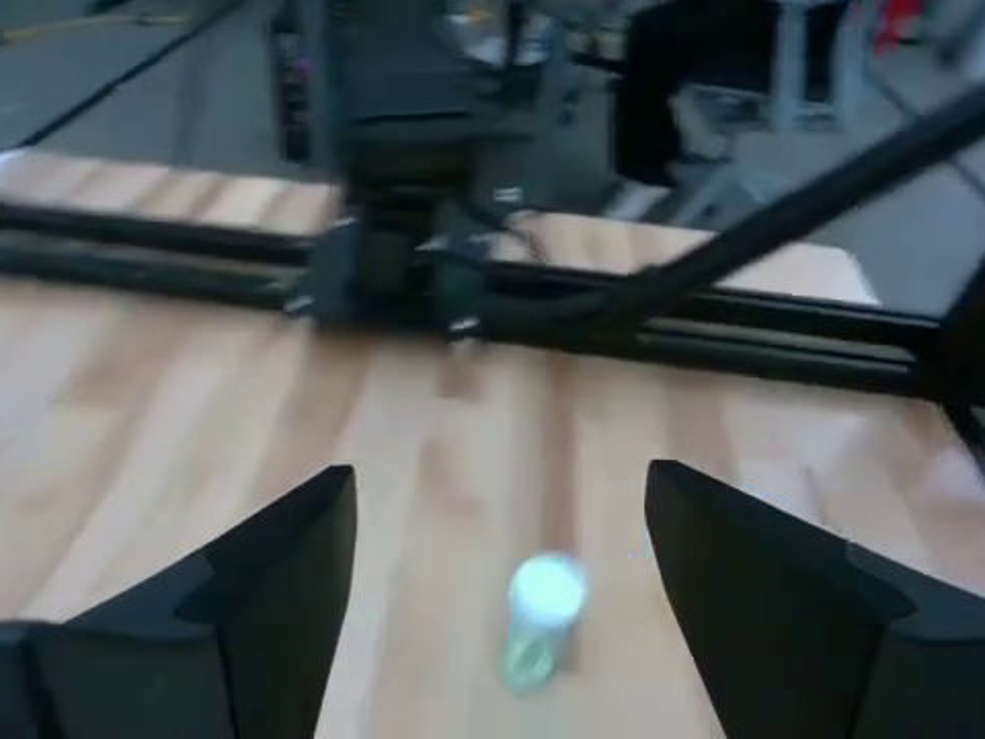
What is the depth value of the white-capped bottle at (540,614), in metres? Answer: 0.238 m.
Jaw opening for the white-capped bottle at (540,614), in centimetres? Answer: About 2.5 cm.
